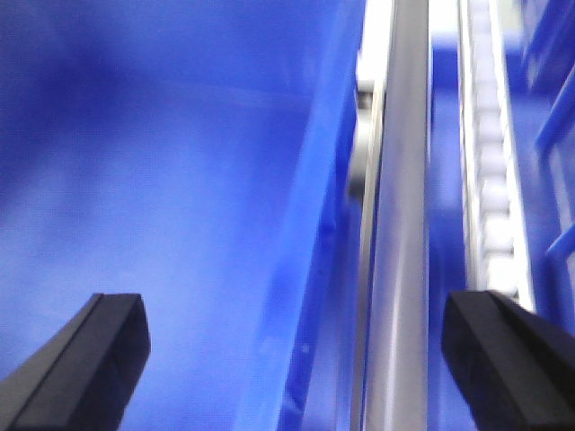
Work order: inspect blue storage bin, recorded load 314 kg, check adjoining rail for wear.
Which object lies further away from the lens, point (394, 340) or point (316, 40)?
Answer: point (316, 40)
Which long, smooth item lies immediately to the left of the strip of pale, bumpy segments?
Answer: A smooth grey rail lies immediately to the left of the bumpy strip.
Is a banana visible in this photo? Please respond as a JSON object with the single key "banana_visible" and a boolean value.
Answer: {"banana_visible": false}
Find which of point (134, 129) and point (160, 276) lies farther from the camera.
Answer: point (134, 129)
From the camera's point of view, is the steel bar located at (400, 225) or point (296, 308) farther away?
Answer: the steel bar located at (400, 225)
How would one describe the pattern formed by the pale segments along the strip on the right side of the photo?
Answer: A repeating row of bumps
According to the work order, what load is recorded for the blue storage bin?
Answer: 314 kg
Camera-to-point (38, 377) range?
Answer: about 0.080 m
